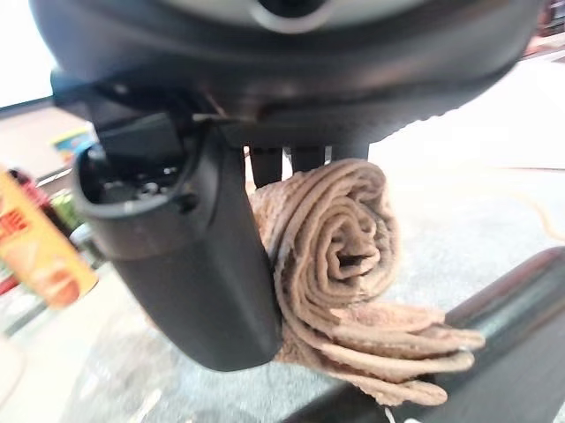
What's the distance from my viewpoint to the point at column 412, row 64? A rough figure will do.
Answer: 5cm
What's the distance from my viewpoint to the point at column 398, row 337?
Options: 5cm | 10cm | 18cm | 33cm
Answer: 10cm
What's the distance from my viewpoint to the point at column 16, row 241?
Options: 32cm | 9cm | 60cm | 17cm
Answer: 32cm
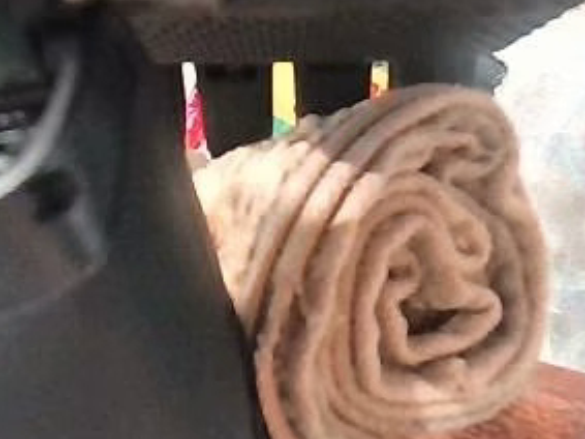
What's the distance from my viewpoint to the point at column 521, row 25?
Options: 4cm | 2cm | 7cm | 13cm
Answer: 7cm
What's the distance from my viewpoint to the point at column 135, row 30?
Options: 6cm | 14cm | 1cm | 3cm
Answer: 6cm
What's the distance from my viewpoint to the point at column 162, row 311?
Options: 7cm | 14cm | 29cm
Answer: 7cm
